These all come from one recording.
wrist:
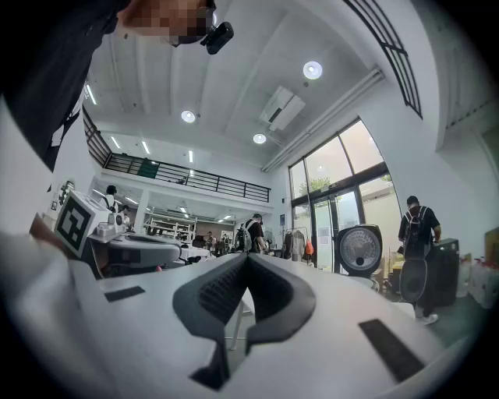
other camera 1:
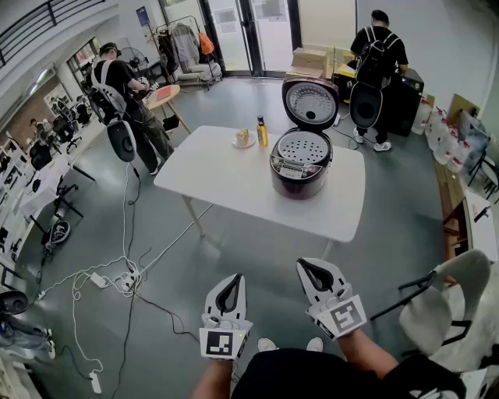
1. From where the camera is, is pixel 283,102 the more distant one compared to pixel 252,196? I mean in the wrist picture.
nope
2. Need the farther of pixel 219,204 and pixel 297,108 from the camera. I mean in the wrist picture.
pixel 219,204
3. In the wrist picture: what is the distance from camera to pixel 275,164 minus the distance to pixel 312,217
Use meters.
1.90
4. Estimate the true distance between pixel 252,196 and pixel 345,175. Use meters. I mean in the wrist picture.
3.78
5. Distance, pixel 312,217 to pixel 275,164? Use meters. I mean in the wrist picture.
3.08
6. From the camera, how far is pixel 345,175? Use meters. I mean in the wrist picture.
2.79
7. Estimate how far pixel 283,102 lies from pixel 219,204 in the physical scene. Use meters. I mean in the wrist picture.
4.28
